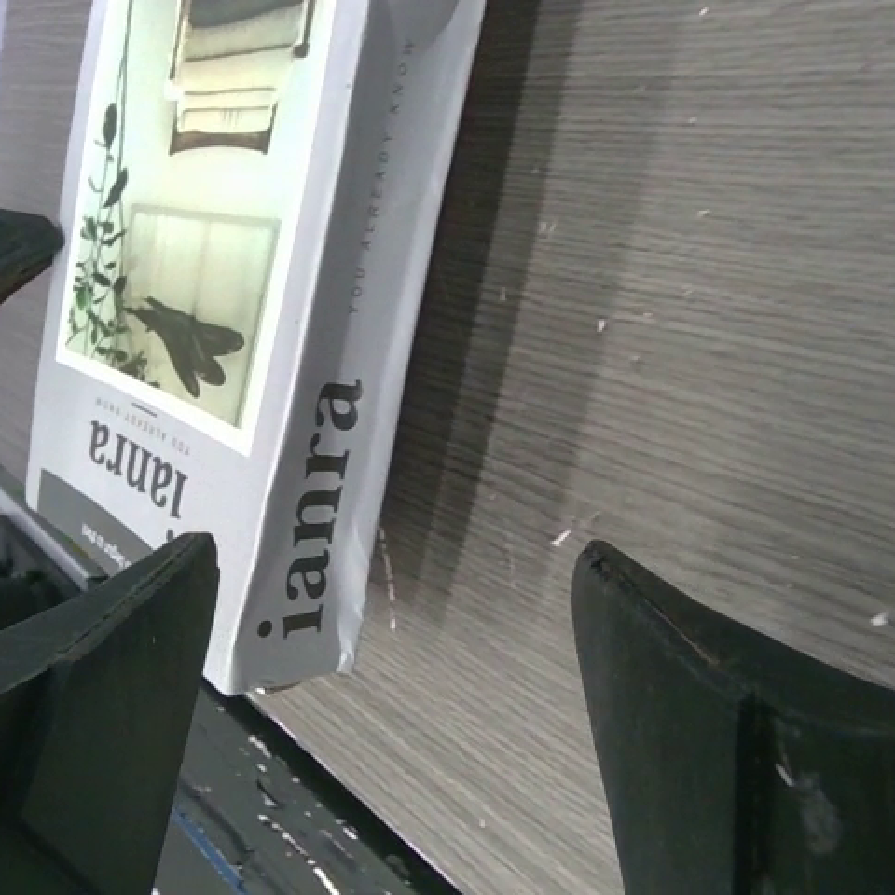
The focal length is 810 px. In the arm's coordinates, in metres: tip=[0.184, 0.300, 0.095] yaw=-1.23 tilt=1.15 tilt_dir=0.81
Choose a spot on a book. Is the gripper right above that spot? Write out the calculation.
Book: pixel (265, 129)
Spot straight below the gripper: (619, 546)
Gap right in the picture: about -0.056 m
Gap up in the picture: about 0.105 m
Picture right, in the arm's axes = (cos(yaw), sin(yaw)) = (cos(-1.23), sin(-1.23)) = (0.334, -0.942)
Picture up, in the arm's axes = (-sin(yaw), cos(yaw)) = (0.942, 0.334)
Move = gap right * picture right + gap up * picture up = -0.056 * (0.334, -0.942) + 0.105 * (0.942, 0.334) = (0.080, 0.088) m
Target = tip + move = (0.184, 0.300) + (0.080, 0.088) = (0.264, 0.388) m
Length of the move = sqrt(0.080^2 + 0.088^2) = 0.119 m
Lined up (within 0.02 m)? 0.119 >= 0.02, so no
